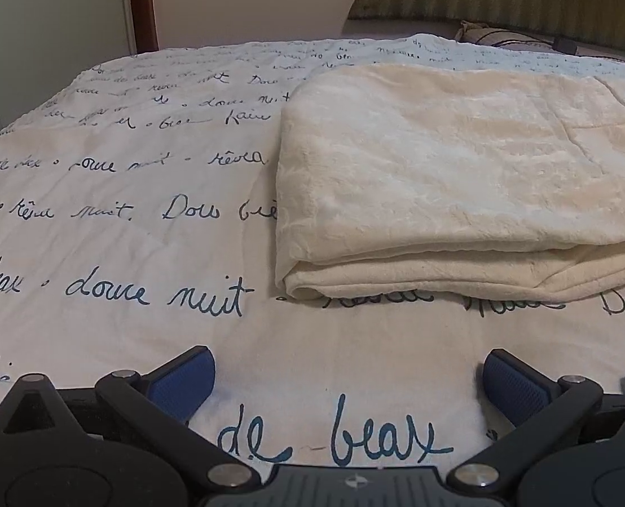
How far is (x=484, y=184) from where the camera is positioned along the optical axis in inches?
7.39

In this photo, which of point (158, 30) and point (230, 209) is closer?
point (230, 209)

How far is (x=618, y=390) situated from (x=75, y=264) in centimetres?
25.7

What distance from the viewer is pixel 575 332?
14.7 centimetres

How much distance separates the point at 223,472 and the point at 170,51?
0.763 m

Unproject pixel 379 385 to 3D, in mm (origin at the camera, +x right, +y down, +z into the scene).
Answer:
(23, 46, 140)

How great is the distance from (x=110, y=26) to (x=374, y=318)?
1.511 metres

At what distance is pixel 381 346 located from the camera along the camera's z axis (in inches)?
6.04

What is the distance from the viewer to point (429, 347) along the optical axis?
0.151 m

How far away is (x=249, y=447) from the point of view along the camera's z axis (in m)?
0.125

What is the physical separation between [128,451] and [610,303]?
0.626ft

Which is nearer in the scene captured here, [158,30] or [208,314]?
[208,314]

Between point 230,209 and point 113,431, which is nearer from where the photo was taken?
point 113,431

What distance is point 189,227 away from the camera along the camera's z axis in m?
0.222

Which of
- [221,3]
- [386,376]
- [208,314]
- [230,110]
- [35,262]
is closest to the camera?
[386,376]

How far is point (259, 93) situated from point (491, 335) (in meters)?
0.348

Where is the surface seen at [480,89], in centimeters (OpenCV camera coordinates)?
(12.2, -12.3, 27.9)

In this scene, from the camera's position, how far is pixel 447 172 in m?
0.196

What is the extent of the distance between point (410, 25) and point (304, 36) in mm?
390

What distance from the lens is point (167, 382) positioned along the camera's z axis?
112mm

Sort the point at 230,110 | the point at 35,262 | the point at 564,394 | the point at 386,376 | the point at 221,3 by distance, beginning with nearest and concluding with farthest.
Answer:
the point at 564,394 < the point at 386,376 < the point at 35,262 < the point at 230,110 < the point at 221,3

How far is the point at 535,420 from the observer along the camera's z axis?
0.072m

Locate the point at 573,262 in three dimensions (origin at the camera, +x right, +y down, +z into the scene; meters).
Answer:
(0.114, 0.004, 0.160)
